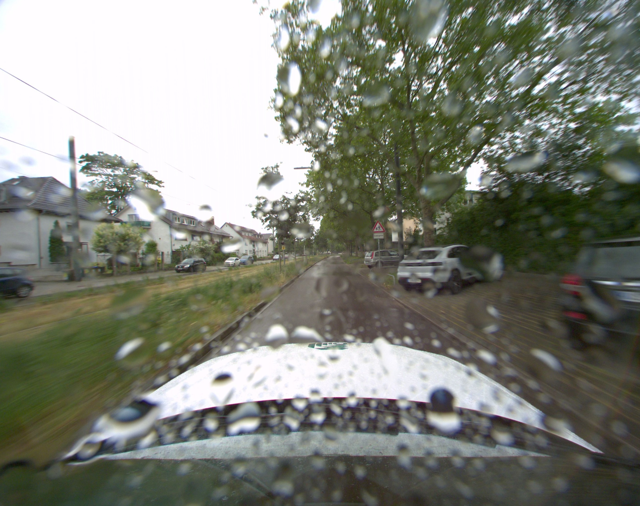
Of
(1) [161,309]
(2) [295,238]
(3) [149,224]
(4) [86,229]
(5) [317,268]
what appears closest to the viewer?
(1) [161,309]

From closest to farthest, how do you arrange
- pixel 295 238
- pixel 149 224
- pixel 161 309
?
1. pixel 161 309
2. pixel 295 238
3. pixel 149 224

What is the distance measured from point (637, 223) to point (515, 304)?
550 cm

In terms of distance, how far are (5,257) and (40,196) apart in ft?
21.3

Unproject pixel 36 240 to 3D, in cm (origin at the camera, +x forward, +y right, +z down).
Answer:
(2277, -2742, -109)

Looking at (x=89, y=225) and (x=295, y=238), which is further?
(x=89, y=225)

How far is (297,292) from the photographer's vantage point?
9408mm

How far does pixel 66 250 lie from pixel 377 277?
104 ft

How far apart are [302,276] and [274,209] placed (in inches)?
184

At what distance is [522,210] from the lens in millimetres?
11008

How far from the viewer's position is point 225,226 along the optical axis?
6693cm

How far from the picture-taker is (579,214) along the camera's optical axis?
8.81 metres

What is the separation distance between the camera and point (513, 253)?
12.0 metres

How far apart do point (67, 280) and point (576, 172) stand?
31.7 meters

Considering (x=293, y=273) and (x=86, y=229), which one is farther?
(x=86, y=229)

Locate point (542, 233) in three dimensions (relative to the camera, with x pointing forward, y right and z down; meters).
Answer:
(11.25, 10.25, -0.84)

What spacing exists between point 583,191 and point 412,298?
1090cm

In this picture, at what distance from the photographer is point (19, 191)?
24.4m

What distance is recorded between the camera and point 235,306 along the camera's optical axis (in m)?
6.04

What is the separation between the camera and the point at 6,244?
73.7ft

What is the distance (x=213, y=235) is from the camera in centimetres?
5050

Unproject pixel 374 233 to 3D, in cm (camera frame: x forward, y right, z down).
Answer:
(1401, 291, -105)
